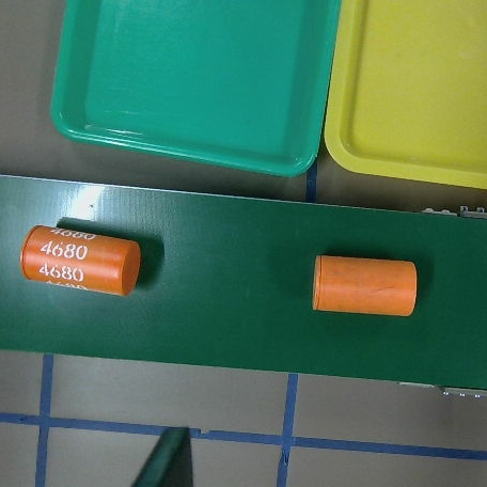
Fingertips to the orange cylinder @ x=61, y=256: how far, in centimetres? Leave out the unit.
32.2
